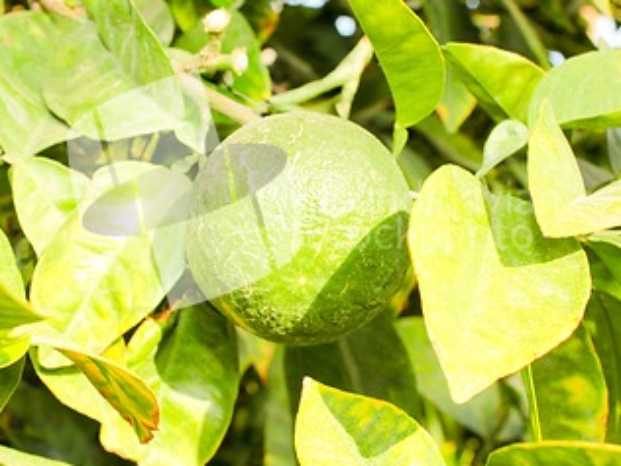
In terms of distance to the camera, which is greater: the spot at pixel 146,79 or the green leaf at 490,282?
Answer:
the spot at pixel 146,79
Depth estimate for the citrus fruit at 299,227, please. A rough figure will do.
Answer:
That's 547 mm.
The spot at pixel 266,311: less than 230 mm from camera? Answer yes or no.
Answer:
No.
please estimate depth for the spot at pixel 392,48
A rough figure will do.
Answer:
551 mm, roughly.
Guess how far the spot at pixel 456,227 is from the lens. A rough figure will do.
Answer:
Roughly 515 mm from the viewpoint.
Calculate the distance from the citrus fruit at 299,227 to the spot at pixel 146,79. A rough figure will do.
Answer:
I'd say 87 mm.
